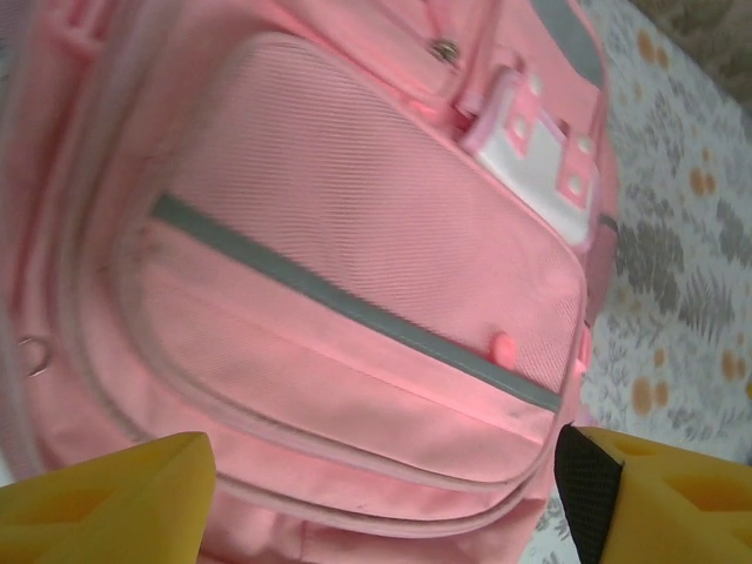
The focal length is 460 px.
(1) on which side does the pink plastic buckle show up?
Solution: Right.
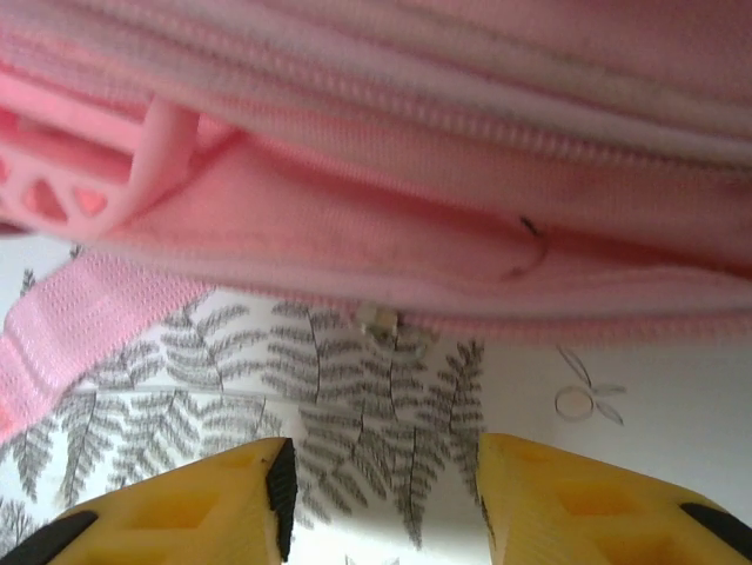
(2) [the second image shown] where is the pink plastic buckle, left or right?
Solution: Left.
